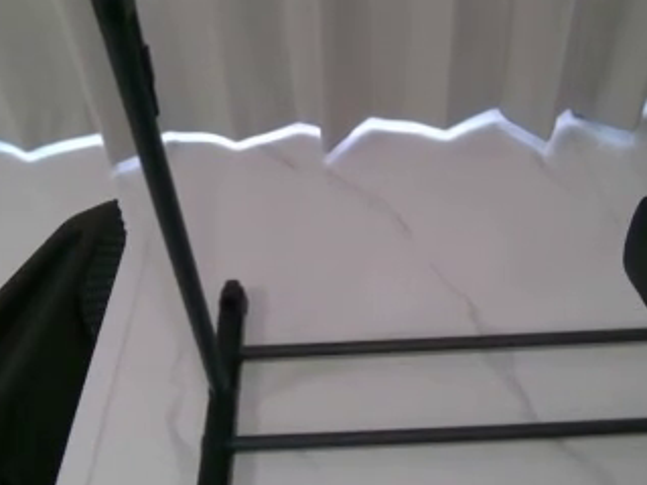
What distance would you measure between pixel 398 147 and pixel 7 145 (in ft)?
2.613

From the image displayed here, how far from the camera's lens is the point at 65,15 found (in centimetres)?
109.9

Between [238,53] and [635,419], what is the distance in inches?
34.59

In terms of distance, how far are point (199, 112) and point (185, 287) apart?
0.708m

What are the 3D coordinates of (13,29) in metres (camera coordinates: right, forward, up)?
(-0.554, 1.163, 0.382)

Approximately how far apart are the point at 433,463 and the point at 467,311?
256mm

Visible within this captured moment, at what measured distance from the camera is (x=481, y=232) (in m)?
1.109

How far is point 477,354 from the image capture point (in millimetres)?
928

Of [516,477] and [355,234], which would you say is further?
[355,234]

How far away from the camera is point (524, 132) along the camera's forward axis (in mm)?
1291

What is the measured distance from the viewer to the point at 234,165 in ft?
4.174

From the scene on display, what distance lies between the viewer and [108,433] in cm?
87.5

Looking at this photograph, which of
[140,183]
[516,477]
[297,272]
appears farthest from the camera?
[140,183]

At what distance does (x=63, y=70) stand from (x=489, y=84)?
0.808m

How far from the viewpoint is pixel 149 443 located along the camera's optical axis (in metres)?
0.860

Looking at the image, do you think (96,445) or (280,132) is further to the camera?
(280,132)

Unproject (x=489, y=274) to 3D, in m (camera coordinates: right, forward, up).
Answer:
(0.266, 1.040, -0.052)

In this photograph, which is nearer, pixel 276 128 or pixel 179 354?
pixel 179 354

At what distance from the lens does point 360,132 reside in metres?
1.309

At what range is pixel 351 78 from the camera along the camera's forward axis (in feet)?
4.047

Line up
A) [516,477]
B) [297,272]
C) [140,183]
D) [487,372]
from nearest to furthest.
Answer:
1. [516,477]
2. [487,372]
3. [297,272]
4. [140,183]

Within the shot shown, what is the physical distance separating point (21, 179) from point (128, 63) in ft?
2.953

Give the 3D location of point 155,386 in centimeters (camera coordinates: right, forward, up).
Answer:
(-23.6, 92.4, -20.3)
